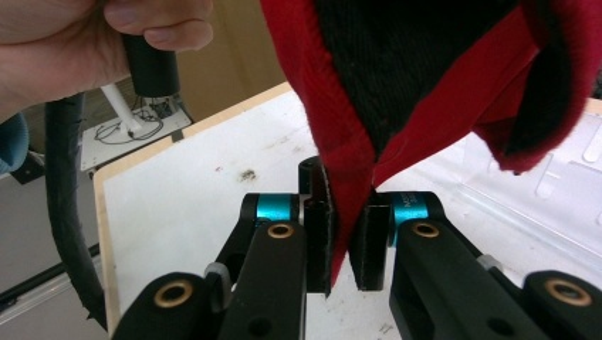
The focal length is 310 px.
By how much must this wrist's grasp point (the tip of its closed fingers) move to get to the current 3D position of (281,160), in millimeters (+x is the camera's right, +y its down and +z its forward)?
(-33, -18, 289)

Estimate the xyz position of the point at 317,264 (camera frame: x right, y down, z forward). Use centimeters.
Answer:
(0.5, 2.6, 8.5)

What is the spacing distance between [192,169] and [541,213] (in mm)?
393

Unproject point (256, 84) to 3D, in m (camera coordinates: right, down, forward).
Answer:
(-0.291, -0.560, 2.022)

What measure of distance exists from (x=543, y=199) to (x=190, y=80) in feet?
6.102

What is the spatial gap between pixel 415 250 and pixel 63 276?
1.729m

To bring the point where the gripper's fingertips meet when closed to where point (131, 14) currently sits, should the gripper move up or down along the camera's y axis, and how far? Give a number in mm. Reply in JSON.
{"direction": "up", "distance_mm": 71}

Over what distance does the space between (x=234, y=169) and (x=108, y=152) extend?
6.084ft

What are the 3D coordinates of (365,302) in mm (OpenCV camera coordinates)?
(48, 99, 228)

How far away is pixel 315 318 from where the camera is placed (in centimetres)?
22.6

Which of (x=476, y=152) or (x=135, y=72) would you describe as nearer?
(x=135, y=72)

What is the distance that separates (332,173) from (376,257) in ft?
0.087

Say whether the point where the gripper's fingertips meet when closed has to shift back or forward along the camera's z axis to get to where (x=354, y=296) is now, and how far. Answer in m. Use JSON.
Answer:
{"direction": "forward", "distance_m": 0.121}

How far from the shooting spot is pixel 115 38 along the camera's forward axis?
0.146m

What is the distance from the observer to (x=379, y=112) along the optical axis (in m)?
0.068

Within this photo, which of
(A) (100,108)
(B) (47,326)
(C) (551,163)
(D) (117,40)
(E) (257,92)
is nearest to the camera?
(D) (117,40)

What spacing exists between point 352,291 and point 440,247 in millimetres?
189

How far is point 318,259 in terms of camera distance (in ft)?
0.279

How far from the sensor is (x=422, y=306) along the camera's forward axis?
0.065 metres

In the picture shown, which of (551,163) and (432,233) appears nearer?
(432,233)

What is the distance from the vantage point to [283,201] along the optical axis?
0.289 feet

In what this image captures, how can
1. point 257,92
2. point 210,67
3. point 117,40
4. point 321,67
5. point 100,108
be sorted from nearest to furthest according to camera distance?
point 321,67 → point 117,40 → point 210,67 → point 257,92 → point 100,108

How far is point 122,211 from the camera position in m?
0.388

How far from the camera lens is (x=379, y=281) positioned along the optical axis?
0.288 ft

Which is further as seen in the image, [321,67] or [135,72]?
[135,72]

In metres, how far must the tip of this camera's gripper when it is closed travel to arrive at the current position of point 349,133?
0.044

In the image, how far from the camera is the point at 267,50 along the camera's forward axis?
1.973 metres
